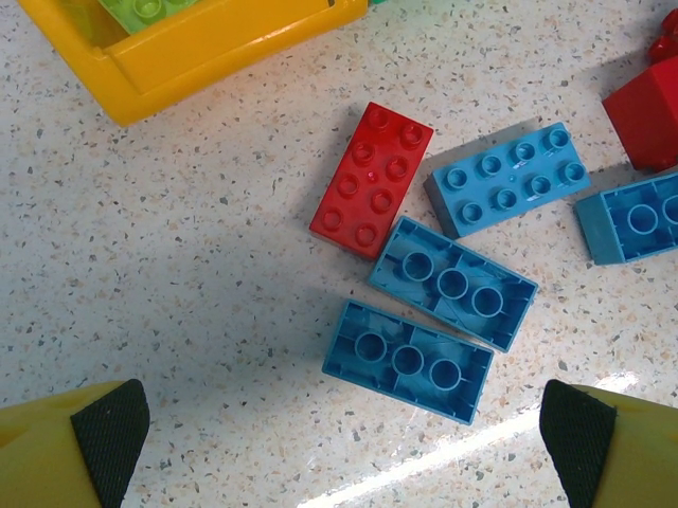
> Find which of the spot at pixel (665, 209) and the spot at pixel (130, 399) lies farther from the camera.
spot at pixel (665, 209)
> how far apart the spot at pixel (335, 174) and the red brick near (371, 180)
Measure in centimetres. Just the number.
1.6
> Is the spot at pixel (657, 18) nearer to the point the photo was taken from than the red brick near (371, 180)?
No
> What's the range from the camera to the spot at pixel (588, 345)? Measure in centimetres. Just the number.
19.0
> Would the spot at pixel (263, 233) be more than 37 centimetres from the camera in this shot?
No
